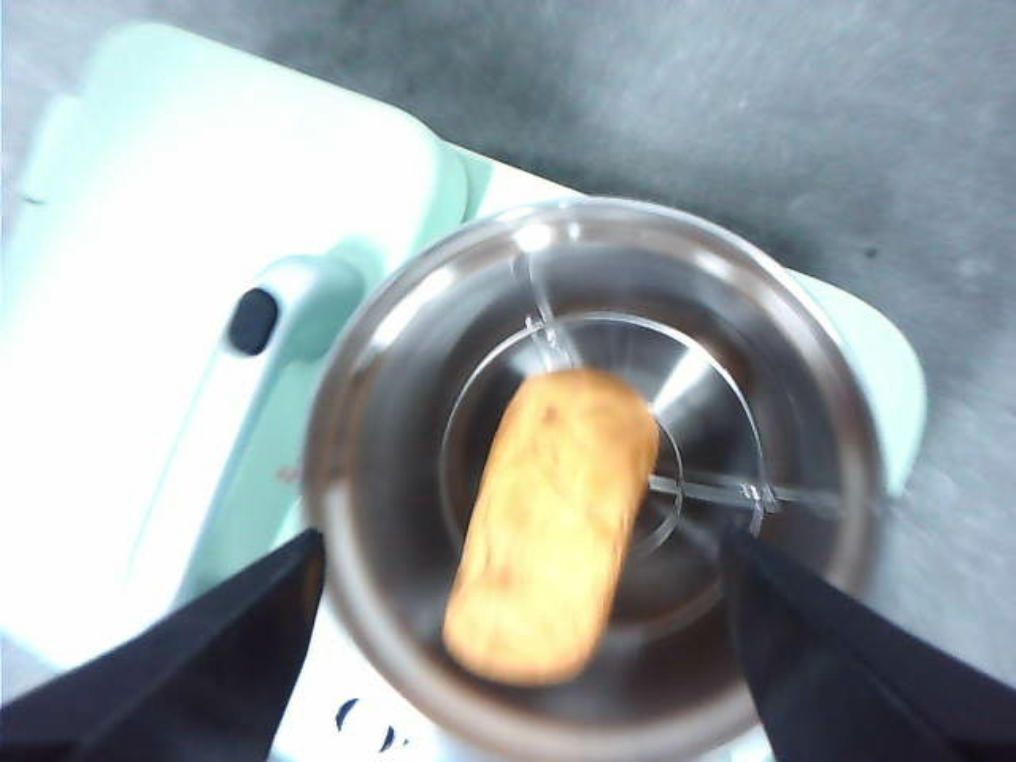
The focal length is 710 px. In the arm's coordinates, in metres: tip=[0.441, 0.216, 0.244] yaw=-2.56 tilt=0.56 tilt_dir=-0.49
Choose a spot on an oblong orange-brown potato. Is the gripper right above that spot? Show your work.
Oblong orange-brown potato: pixel (551, 521)
Spot straight below the gripper: (596, 521)
Offset right in the picture ≈ -0.012 m
Offset up in the picture ≈ 0.000 m
Picture right, in the arm's axes = (cos(yaw), sin(yaw)) = (cos(-2.56), sin(-2.56)) = (-0.836, -0.549)
Picture up, in the arm's axes = (-sin(yaw), cos(yaw)) = (0.549, -0.836)
Move = offset right × picture right + offset up × picture up = -0.012 × (-0.836, -0.549) + 0.000 × (0.549, -0.836) = (0.010, 0.007) m
New position = tip + move = (0.441, 0.216) + (0.010, 0.007) = (0.451, 0.223) m
Distance to move = √(0.010² + 0.007²) = 0.012 m
Lined up (within 0.02 m)? 0.012 < 0.02, so yes
